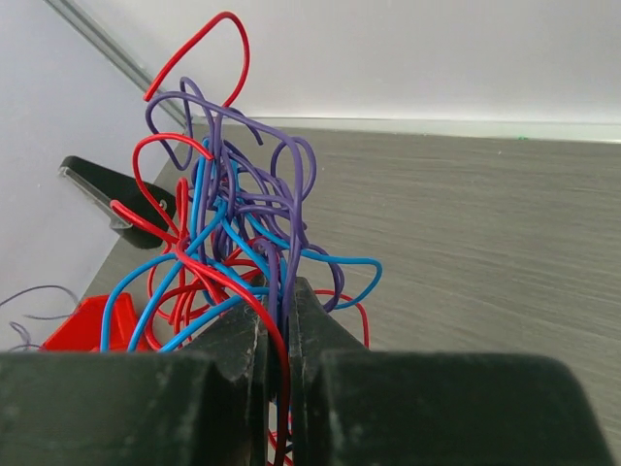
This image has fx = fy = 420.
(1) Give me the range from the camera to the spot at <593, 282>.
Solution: Estimated at 387 mm.
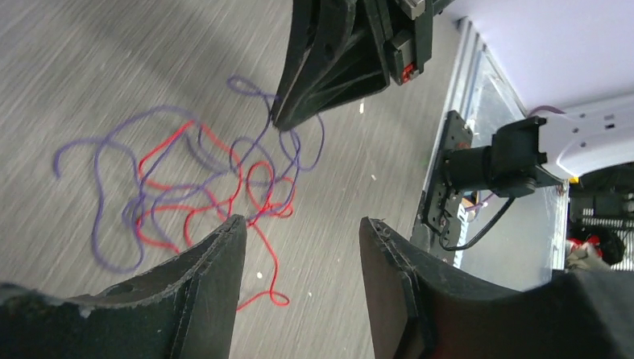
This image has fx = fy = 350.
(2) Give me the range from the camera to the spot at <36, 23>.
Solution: Estimated at 222 mm.
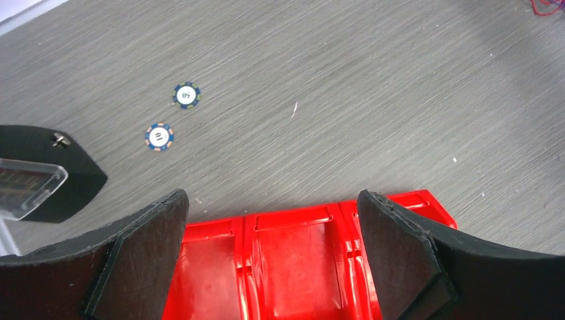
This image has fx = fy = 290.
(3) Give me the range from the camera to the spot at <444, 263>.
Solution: Estimated at 74 mm.
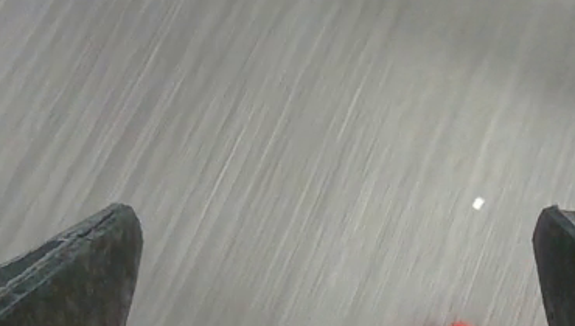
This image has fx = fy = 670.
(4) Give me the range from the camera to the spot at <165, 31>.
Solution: Estimated at 407 mm.
